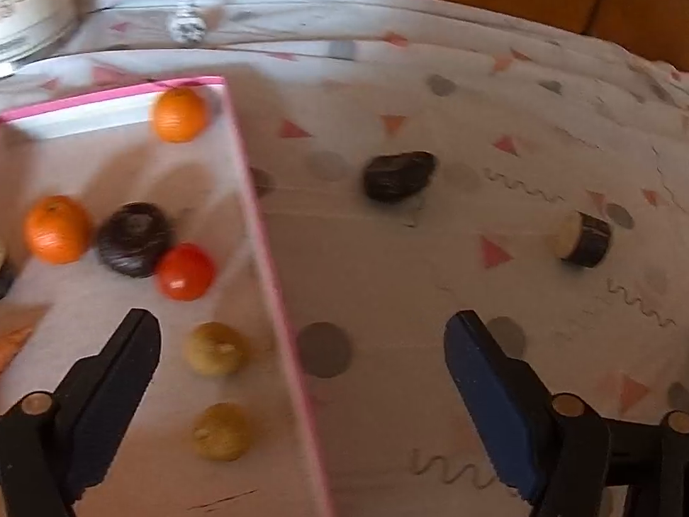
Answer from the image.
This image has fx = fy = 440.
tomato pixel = (186, 271)
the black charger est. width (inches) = Black charger not visible
